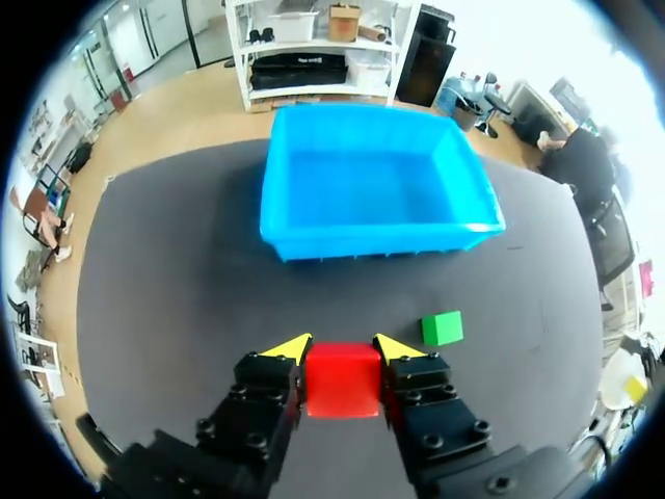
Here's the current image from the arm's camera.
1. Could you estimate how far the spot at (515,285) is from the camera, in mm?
233 millimetres.
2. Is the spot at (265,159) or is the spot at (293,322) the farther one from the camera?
The spot at (265,159).
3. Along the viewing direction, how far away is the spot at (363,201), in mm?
244 millimetres.
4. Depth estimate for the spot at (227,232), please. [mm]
223 millimetres.
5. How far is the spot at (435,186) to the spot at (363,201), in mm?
109 millimetres.
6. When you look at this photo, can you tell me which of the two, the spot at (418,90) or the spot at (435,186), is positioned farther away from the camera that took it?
The spot at (418,90).
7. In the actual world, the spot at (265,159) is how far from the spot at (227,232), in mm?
113 millimetres.
